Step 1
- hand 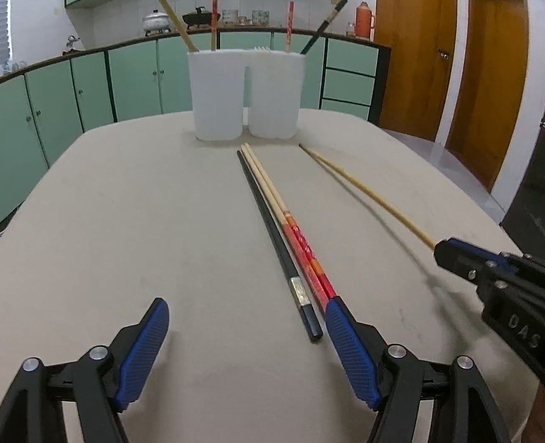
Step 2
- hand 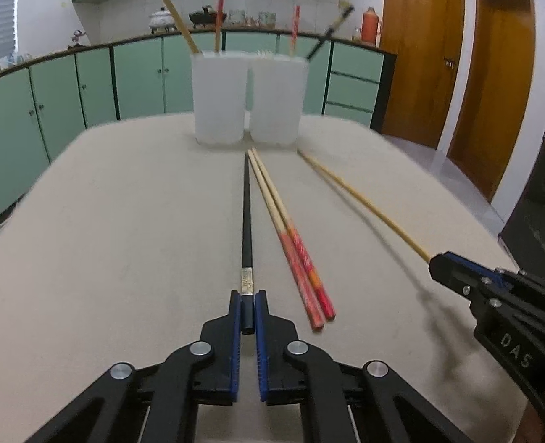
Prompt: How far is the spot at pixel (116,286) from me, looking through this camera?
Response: 14.4 centimetres

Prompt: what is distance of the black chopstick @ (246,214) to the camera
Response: 20.5 centimetres

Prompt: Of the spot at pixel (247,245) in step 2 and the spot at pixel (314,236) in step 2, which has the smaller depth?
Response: the spot at pixel (247,245) in step 2

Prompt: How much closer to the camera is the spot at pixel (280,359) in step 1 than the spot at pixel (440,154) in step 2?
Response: 209.2 centimetres

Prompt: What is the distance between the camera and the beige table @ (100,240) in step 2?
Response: 17.4 centimetres

